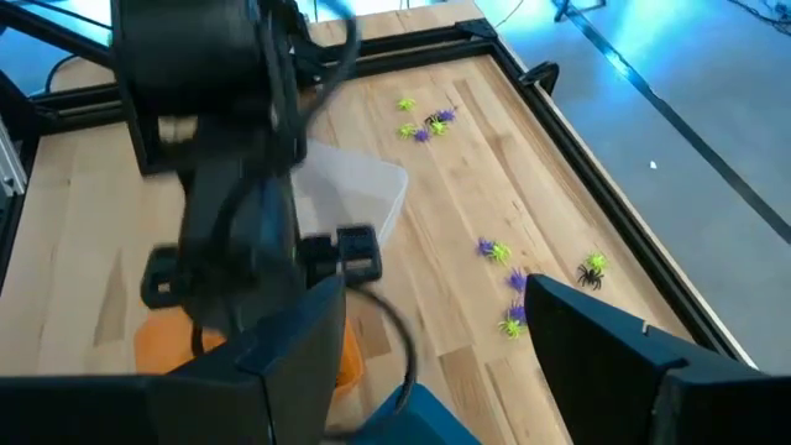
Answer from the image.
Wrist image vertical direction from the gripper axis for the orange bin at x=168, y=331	Down.
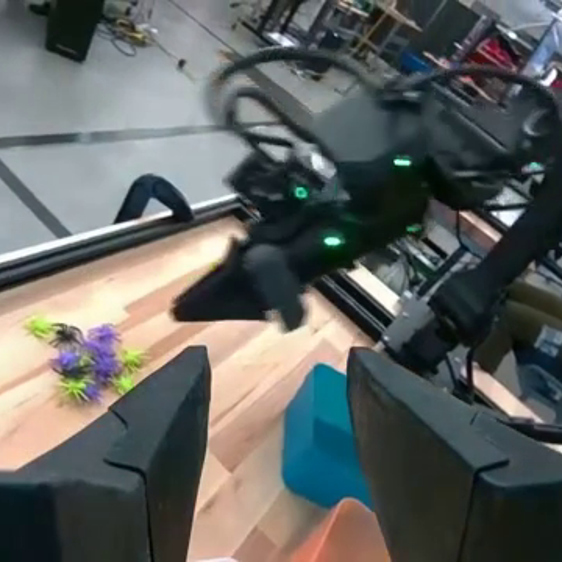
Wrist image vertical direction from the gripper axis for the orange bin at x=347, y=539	Down.
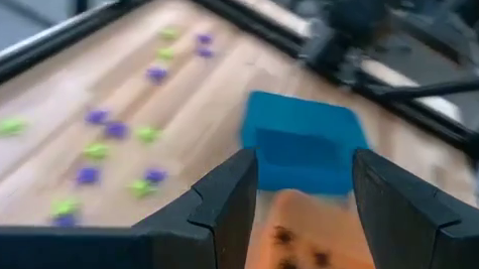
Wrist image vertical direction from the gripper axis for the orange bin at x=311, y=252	Down.
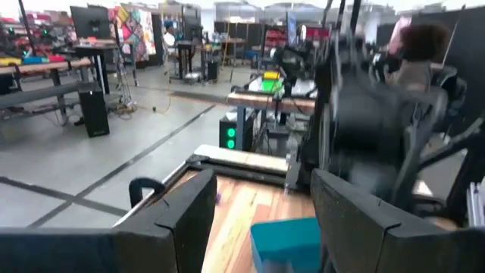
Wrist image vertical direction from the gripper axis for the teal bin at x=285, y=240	Down.
